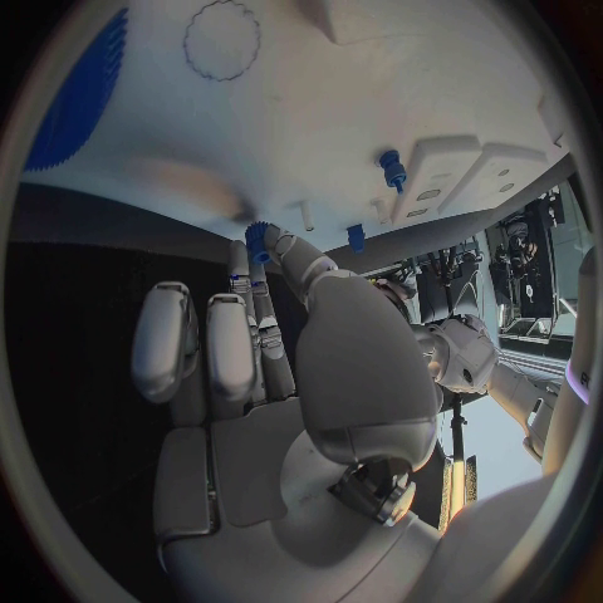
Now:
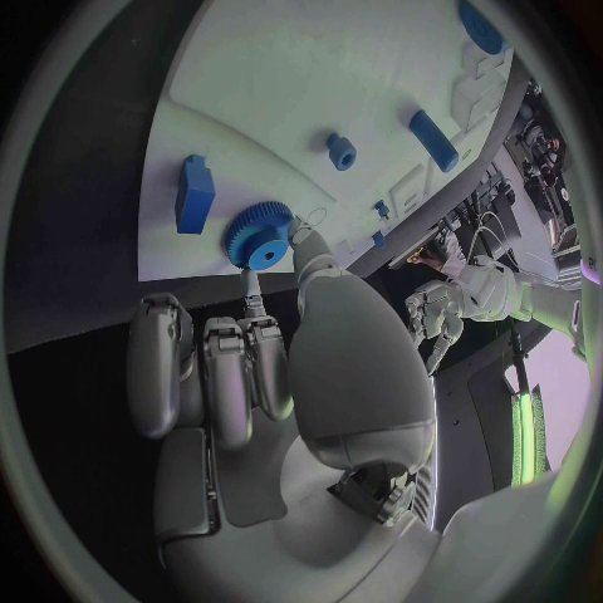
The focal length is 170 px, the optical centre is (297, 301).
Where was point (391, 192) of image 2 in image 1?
[419, 149]
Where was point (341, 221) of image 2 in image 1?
[303, 133]
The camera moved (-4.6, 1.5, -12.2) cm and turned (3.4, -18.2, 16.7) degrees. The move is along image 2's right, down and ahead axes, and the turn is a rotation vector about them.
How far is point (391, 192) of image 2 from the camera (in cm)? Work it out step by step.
In image 1: (419, 149)
Lens distortion: too large to triangulate
Depth ≈ 17.5 cm
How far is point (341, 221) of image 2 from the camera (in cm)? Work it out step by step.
In image 1: (303, 133)
Lens distortion: too large to triangulate
Depth ≈ 18.9 cm
